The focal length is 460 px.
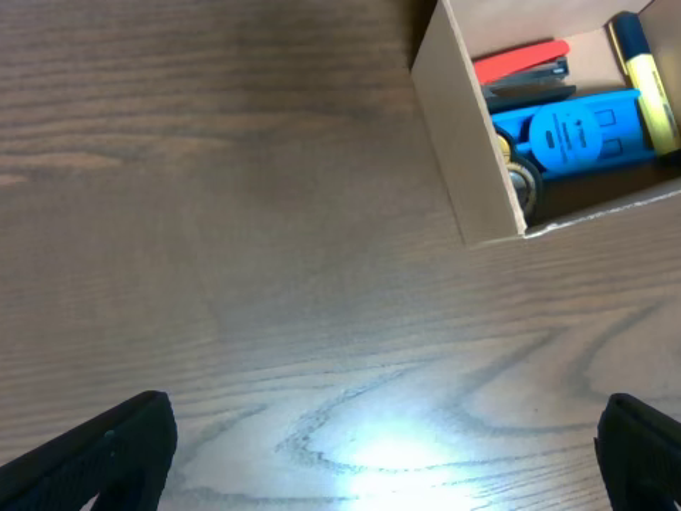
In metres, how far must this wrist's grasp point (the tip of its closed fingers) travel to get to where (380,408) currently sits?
0.237

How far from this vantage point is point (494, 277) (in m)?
0.326

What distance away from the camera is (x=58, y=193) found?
1.057 ft

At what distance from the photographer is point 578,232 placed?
330 millimetres

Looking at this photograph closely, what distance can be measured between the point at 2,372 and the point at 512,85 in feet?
1.294

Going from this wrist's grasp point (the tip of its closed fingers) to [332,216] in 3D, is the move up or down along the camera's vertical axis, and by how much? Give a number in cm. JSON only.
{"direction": "up", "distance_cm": 6.1}

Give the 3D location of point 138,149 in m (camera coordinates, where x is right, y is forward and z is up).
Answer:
(-0.136, 0.325, 0.072)

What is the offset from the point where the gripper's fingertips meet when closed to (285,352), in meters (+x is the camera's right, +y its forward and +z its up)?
(-0.044, 0.225, -0.033)

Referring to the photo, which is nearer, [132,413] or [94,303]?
[132,413]

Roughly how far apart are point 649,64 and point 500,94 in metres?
0.113

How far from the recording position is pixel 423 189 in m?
0.328

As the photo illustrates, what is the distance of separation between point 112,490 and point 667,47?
0.392 m

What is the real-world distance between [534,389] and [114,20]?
1.289 ft

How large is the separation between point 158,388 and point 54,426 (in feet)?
0.224

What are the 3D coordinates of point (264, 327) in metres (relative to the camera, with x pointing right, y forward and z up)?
(-0.051, 0.320, -0.049)

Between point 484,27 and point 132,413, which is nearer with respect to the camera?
point 132,413

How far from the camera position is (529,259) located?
0.328 metres

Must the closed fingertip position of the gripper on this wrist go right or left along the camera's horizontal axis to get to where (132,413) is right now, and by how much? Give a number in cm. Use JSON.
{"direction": "left", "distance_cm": 4.5}

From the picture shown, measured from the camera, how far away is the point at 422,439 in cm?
31.9

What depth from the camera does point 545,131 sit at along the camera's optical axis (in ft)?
0.991

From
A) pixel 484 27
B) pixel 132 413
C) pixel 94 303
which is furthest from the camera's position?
pixel 94 303

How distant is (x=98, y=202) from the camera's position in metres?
0.322

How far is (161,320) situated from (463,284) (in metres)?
0.209

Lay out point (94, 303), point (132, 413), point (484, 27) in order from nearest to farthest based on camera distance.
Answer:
point (132, 413)
point (484, 27)
point (94, 303)

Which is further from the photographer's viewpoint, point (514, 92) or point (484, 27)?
point (514, 92)

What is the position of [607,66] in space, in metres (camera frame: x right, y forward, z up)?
(0.206, 0.336, 0.146)

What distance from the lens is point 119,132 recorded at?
325mm
